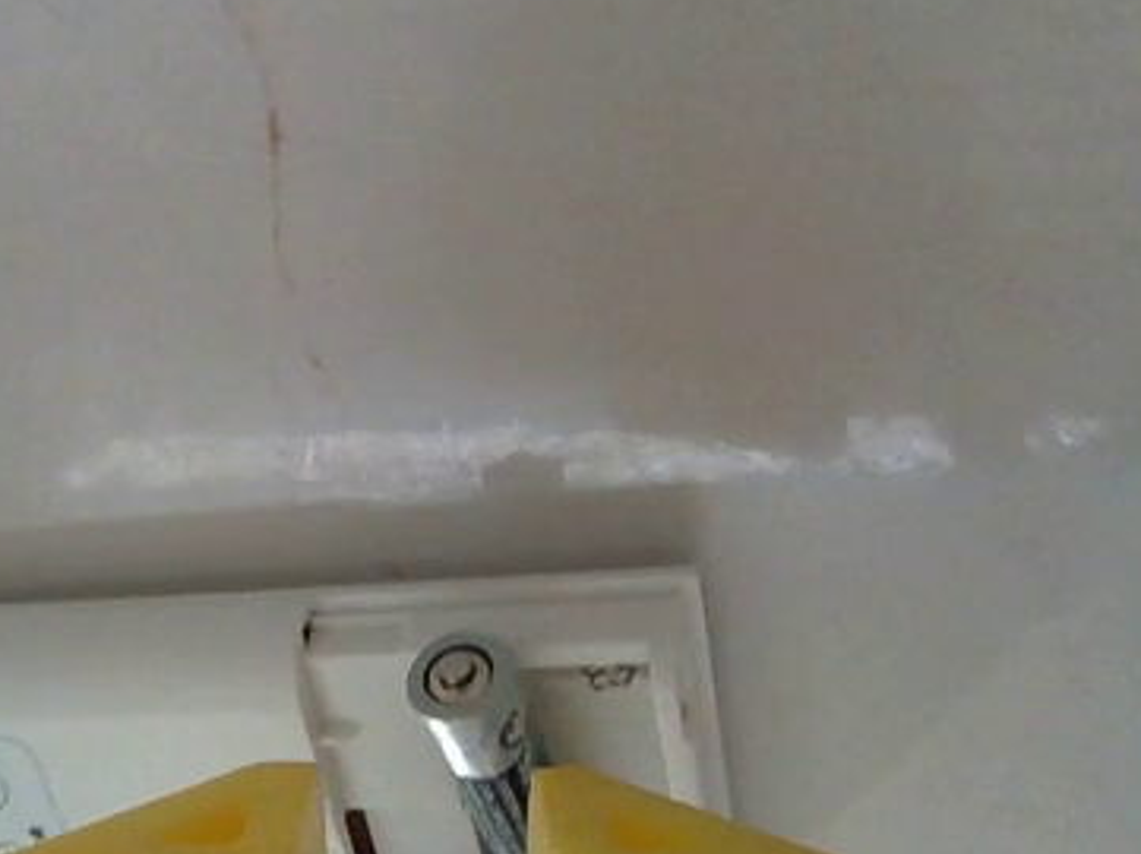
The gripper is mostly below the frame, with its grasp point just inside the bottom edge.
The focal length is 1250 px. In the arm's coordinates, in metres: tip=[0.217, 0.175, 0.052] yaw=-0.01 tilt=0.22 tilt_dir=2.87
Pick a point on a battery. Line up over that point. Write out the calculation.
Battery: pixel (463, 681)
Where the gripper would land: (469, 684)
Error right in the image ≈ -0.001 m
Error up in the image ≈ 0.001 m
Image right, in the arm's axes = (cos(yaw), sin(yaw)) = (cos(-0.01), sin(-0.01)) = (1.000, -0.010)
Image up, in the arm's axes = (-sin(yaw), cos(yaw)) = (0.010, 1.000)
Move = error right × image right + error up × image up = -0.001 × (1.000, -0.010) + 0.001 × (0.010, 1.000) = (-0.001, 0.001) m
New position = tip + move = (0.217, 0.175) + (-0.001, 0.001) = (0.216, 0.176) m
Length of the move = √((-0.001)² + 0.001²) = 0.001 m
Lined up before the move (within 0.02 m)? 0.001 < 0.02, so yes
